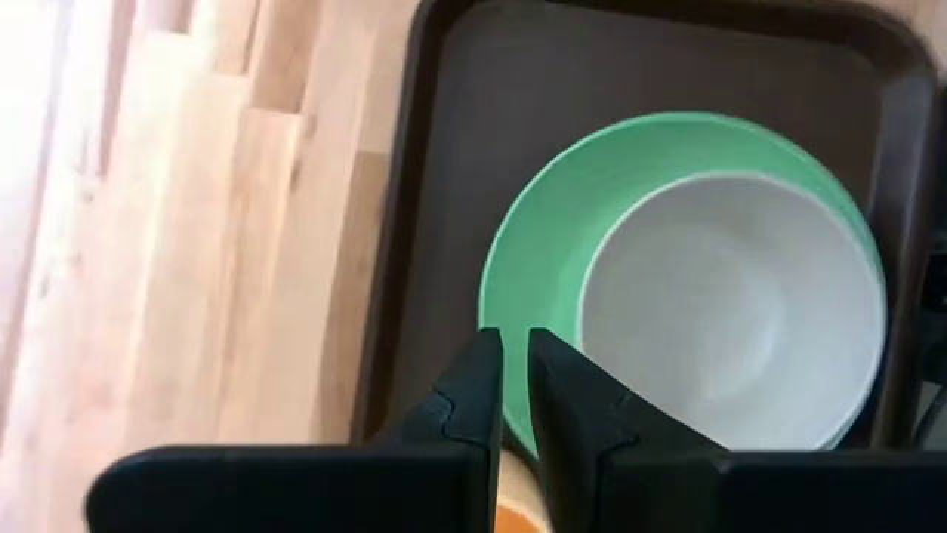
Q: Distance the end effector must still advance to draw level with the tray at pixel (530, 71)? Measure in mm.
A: The forward offset of the tray at pixel (530, 71) from the gripper's fingertips along the tool axis is 277 mm.
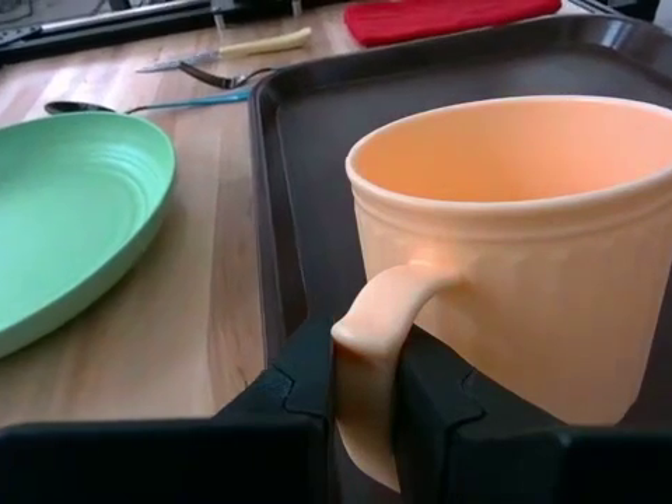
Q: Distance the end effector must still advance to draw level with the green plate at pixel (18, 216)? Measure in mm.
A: The forward offset of the green plate at pixel (18, 216) from the gripper's fingertips along the tool axis is 232 mm.
